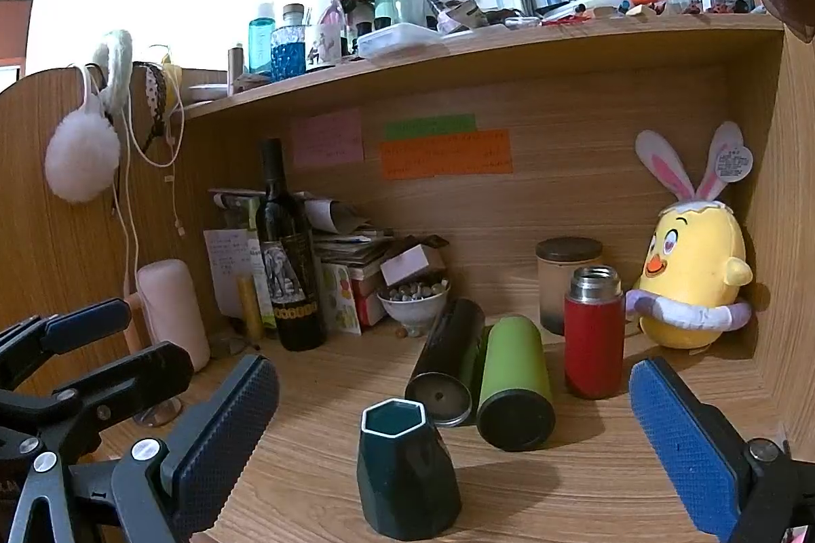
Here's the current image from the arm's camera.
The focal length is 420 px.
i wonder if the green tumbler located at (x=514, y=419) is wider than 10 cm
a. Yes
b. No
b

